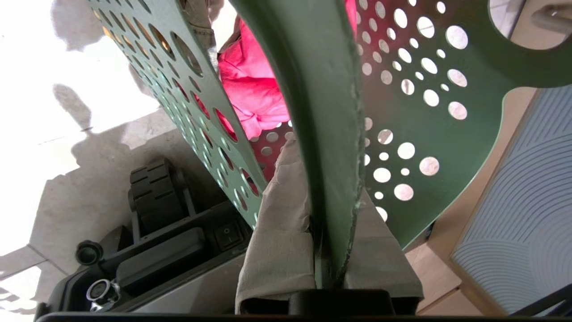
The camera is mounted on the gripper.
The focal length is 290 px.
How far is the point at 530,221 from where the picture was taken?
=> approximately 698 mm
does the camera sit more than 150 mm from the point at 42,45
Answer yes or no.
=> yes
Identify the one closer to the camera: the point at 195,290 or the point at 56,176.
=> the point at 195,290
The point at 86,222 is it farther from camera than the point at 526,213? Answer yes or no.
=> no
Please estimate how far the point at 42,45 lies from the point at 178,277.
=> approximately 321 mm
